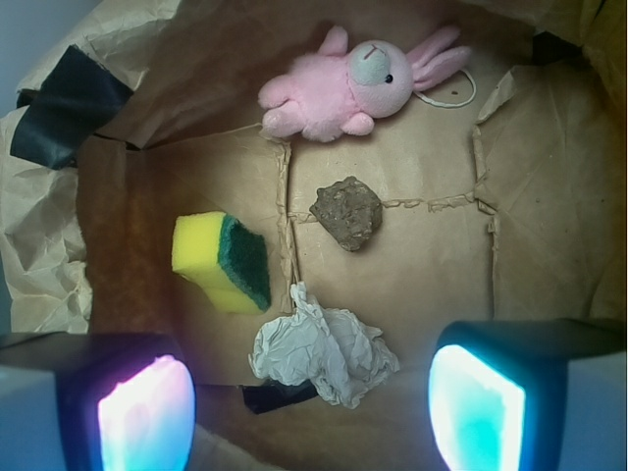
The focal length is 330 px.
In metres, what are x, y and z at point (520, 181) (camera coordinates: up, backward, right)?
(0.031, -0.162, 0.116)

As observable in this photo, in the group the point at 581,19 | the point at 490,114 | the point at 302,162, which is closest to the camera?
the point at 581,19

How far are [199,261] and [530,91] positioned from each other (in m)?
0.18

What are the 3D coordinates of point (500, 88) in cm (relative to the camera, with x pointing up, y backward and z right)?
(7.0, -14.2, 9.3)

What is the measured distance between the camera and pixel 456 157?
16.9 centimetres

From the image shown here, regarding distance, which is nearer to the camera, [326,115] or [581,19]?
[581,19]

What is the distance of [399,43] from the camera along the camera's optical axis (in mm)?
159

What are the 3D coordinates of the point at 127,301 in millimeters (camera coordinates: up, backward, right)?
(-35, -184, -99)

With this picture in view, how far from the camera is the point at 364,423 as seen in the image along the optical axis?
0.561 feet

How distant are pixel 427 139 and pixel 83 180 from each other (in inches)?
6.87

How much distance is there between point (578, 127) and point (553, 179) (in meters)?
0.03

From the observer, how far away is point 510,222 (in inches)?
6.46

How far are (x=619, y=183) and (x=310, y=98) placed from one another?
0.527 feet

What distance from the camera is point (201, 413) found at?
0.19 meters

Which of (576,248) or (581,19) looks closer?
(581,19)

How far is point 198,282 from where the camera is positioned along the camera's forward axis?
0.15 m

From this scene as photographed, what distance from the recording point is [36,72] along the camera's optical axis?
9.5cm

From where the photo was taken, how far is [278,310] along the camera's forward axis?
7.22 inches

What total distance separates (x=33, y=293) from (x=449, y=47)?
0.701 feet

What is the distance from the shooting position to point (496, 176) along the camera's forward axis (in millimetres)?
162

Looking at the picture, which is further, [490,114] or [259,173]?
[259,173]

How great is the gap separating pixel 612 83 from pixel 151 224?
0.25 m

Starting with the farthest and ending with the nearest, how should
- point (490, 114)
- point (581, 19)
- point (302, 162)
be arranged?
1. point (302, 162)
2. point (490, 114)
3. point (581, 19)
